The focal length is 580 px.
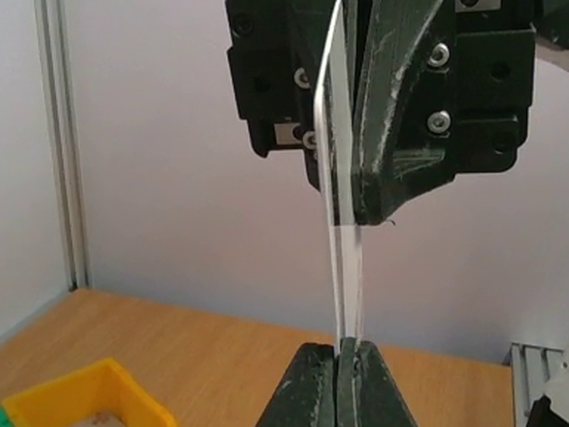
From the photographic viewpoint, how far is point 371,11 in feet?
0.546

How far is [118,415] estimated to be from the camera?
695 mm

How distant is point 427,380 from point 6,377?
1.810 ft

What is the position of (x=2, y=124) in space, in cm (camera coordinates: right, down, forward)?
(-39.6, -12.6, 83.7)

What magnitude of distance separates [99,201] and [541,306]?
704 mm

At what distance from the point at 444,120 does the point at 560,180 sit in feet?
2.090

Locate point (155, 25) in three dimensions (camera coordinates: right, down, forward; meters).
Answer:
(-0.185, -0.270, 0.830)

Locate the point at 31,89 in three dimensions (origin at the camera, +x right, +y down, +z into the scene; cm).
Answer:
(-37.5, -18.6, 87.8)

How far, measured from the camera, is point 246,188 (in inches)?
34.41

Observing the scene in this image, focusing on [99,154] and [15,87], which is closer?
[15,87]

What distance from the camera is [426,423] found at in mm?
703

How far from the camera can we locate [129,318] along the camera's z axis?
923 millimetres

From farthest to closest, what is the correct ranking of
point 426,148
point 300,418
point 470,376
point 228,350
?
point 228,350, point 470,376, point 426,148, point 300,418

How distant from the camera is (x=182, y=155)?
893 mm

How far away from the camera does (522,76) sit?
0.587 feet

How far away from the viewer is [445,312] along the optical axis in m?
0.844

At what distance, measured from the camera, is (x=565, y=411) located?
1.621 ft

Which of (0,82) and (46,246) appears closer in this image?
(0,82)

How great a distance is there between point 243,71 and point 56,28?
0.784 meters

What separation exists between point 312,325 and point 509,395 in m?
0.305

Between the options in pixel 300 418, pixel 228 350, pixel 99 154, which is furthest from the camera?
pixel 99 154

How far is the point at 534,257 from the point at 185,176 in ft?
1.720

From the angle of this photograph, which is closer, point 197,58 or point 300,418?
point 300,418
